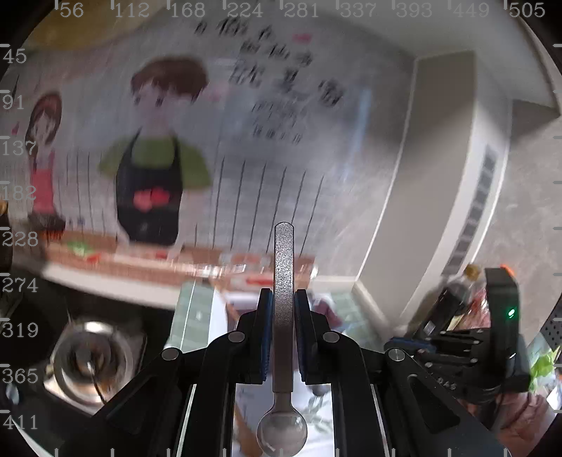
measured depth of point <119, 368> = 9.3 inches
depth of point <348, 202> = 18.6 inches
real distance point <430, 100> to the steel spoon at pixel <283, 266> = 19.6 inches
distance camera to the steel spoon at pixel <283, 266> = 4.5 inches
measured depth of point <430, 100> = 12.5 inches
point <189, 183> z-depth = 15.3 inches
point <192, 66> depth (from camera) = 11.2 inches
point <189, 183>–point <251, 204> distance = 5.4 inches
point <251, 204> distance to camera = 17.1 inches
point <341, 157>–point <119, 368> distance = 23.1 inches
